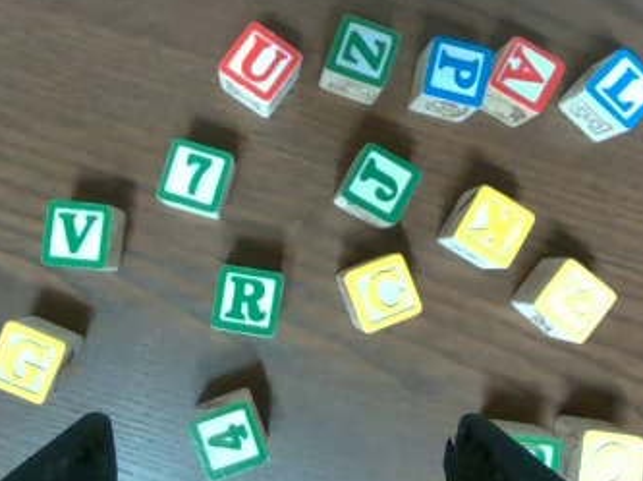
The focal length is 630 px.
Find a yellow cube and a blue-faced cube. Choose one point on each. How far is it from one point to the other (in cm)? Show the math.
Yellow cube: at (377, 282), depth ≈ 29.1 cm
Blue-faced cube: at (609, 101), depth ≈ 30.1 cm
Gap across the image ≈ 14.3 cm
Depth gap = 30.1 - 29.1 = 1.0 cm
Straight-line distance = √(gap across the image² + depth gap²) = √(14.3² + 1.0²) = 14.3 cm
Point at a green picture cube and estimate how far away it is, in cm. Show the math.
Location: (244, 306)
Edge pixels: (215, 296), (280, 306)
Span in pixels = √((280 - 215)² + (306 - 296)²) = 66 px
Physical span ≈ 3.0 cm
Distance from the camera = focal length · physical span / span in pixels = 630 · 3.0 / 66 = 28.6 cm
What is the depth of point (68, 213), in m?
0.29
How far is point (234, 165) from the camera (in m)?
0.32
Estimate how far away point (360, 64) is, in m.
0.30
